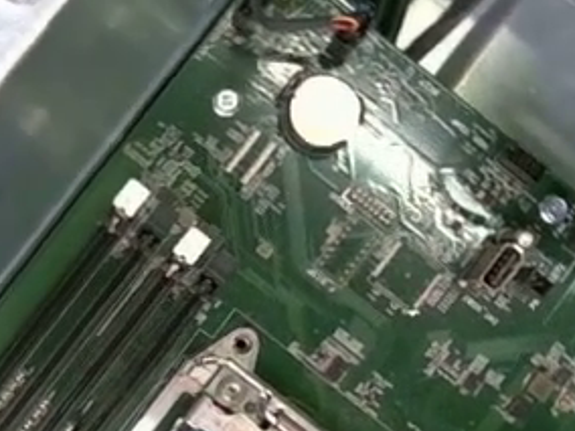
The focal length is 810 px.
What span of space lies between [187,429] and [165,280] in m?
0.043

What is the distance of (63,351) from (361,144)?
104 millimetres

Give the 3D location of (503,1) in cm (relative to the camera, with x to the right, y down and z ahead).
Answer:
(6.6, -6.6, 27.0)

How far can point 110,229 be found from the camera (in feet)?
0.727

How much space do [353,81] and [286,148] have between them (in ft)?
0.091

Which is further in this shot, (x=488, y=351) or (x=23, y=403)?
(x=488, y=351)

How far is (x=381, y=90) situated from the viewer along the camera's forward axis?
0.805 ft

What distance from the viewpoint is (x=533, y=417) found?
0.243 meters

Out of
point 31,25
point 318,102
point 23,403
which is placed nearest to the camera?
point 31,25

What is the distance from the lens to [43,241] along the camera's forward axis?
224mm

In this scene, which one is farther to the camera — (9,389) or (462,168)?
(462,168)

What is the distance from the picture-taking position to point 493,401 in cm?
24.1

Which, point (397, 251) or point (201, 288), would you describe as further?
point (397, 251)

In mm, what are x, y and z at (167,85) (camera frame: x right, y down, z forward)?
(-35, -37, 235)

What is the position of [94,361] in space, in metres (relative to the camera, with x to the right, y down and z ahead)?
(-0.054, 0.041, 0.219)

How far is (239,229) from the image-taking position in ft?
0.766

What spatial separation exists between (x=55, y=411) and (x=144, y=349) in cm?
3.1

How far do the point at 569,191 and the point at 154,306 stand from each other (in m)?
0.127

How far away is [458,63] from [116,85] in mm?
121

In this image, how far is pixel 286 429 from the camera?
0.224 meters

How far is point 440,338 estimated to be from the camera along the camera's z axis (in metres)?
0.240

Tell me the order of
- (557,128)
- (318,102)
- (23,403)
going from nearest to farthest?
(23,403) < (318,102) < (557,128)

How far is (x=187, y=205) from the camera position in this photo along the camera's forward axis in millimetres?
231
